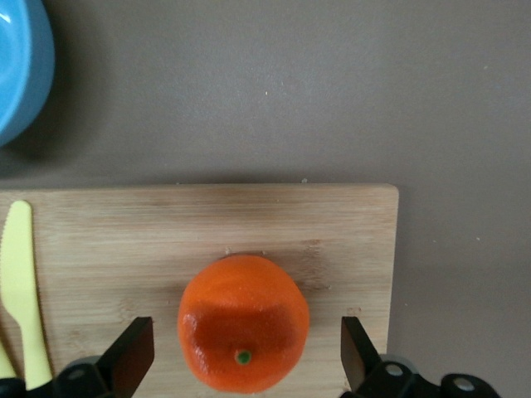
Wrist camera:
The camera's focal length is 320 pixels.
Measured sideways from the fingers, the position of the cutting board at 120,250 is 3.3 inches to the left.
From the end effector fingertips to the orange at 244,318 it is 0.2 inches.
Measured in the wrist cam image, the cutting board at 120,250's vertical distance from the end effector's aim line is 1.1 inches up.
Counting only the direction the gripper points, the cutting board at 120,250 is ahead of the jaw tips by 1.7 inches.
